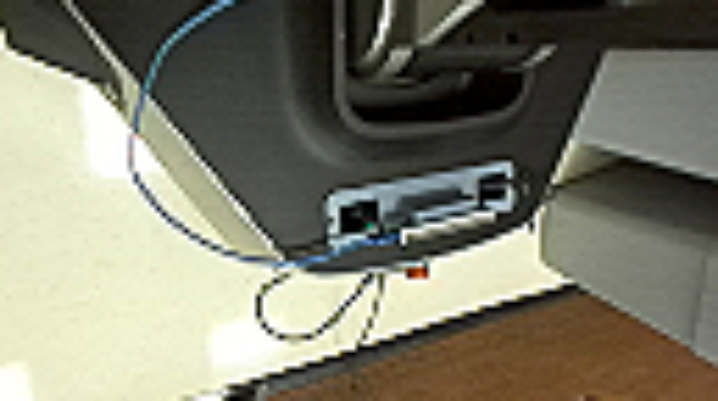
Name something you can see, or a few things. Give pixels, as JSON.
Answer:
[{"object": "blue cable", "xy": [147, 80]}]

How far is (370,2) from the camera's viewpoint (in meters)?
0.36

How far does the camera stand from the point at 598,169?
119.6cm

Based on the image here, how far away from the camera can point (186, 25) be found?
35.8 cm

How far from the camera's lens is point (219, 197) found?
422 mm

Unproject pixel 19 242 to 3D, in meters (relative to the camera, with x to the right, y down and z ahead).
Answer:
(-0.455, 0.056, 0.660)

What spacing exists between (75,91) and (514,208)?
22.11 inches

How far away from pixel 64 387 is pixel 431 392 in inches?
27.62

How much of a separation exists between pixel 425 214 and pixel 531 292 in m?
0.82

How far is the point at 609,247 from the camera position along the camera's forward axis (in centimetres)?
102.2

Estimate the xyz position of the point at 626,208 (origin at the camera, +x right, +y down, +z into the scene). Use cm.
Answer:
(51.9, 1.6, 100.5)

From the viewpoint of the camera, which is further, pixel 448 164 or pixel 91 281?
pixel 91 281

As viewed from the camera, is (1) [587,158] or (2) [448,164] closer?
(2) [448,164]

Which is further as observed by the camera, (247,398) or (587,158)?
(587,158)

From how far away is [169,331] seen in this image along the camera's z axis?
0.79 m

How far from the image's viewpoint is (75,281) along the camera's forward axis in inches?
27.70

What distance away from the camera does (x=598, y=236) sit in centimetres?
104.2

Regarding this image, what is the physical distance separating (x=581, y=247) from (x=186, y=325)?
804mm
